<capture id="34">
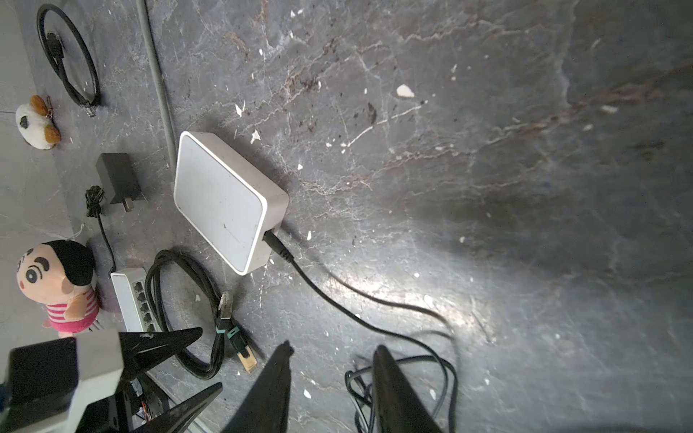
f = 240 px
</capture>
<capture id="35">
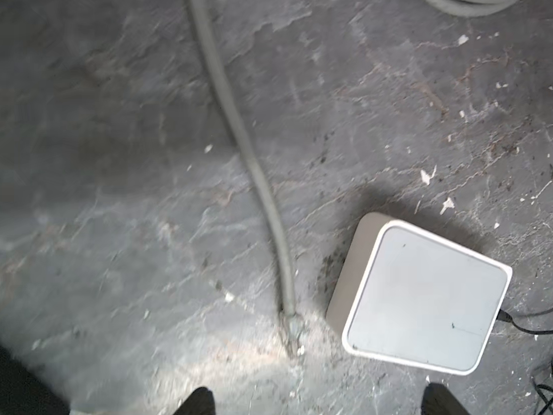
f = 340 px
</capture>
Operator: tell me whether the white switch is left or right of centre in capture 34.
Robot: Left.
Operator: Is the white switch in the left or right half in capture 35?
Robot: Right.
